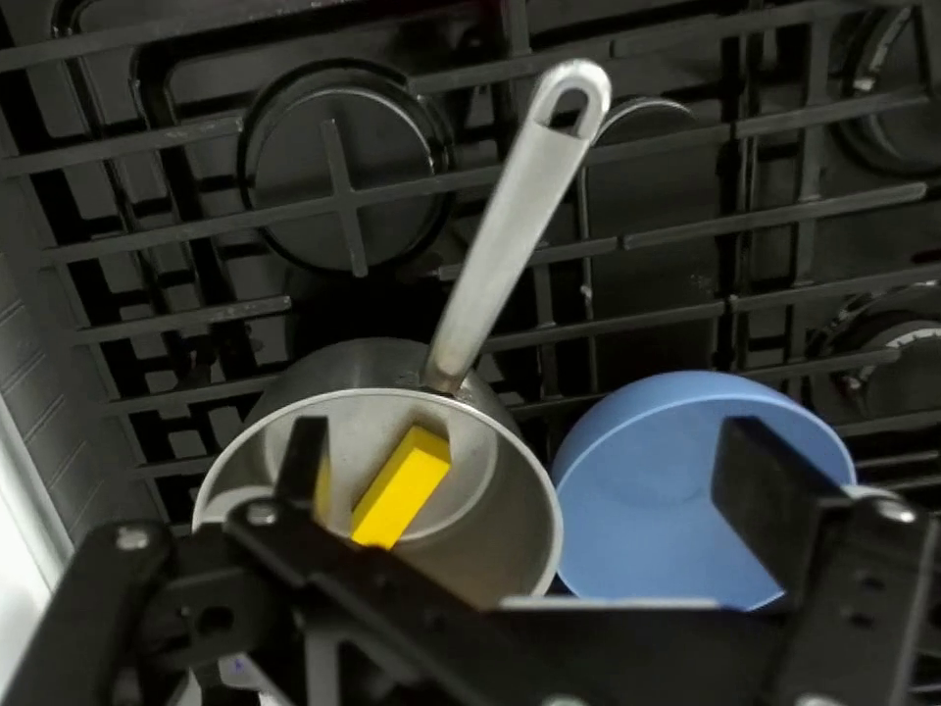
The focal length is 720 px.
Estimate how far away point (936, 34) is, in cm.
34.0
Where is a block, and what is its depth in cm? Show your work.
Location: (404, 485)
Edges: (377, 474), (422, 506)
Span in pixels = √((422 − 377)² + (506 − 474)²) = 55 px
True span ≈ 3.4 cm
Depth = focal length × true span ÷ span in pixels = 720 × 3.4 ÷ 55 = 44.5 cm
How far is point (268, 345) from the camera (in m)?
0.460
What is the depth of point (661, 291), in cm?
42.4
